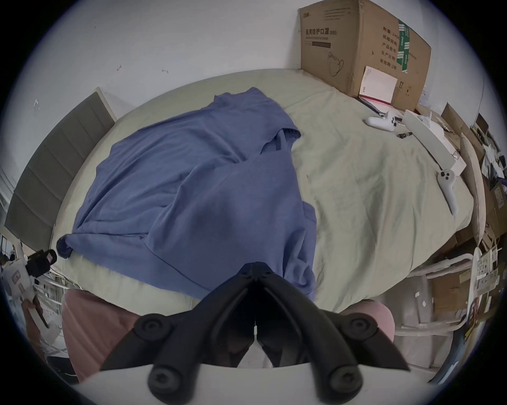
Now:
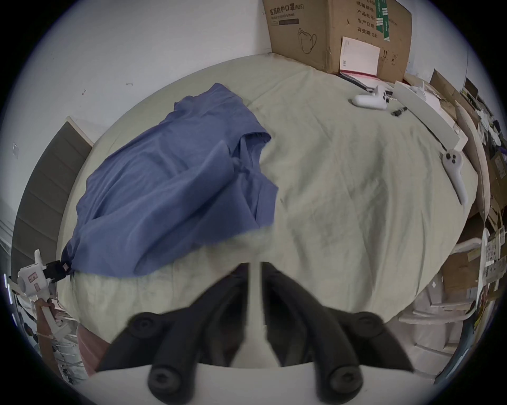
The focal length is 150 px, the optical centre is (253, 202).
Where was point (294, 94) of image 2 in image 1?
[319, 109]
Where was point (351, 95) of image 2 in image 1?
[365, 116]
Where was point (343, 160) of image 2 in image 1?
[353, 159]
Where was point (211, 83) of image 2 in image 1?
[248, 87]
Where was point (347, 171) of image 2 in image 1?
[355, 166]
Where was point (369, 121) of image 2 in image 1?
[376, 137]
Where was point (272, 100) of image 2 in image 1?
[302, 110]
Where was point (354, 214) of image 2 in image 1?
[359, 194]
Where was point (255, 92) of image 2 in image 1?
[288, 101]
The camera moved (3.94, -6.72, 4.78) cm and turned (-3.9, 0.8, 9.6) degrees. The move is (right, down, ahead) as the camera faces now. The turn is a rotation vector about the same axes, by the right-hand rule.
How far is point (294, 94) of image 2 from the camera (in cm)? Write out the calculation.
In image 1: (319, 109)
Lens distortion: too large to triangulate
Depth ≈ 27.6 cm
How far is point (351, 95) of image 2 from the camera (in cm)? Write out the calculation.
In image 1: (365, 116)
Lens distortion: too large to triangulate
Depth ≈ 26.2 cm
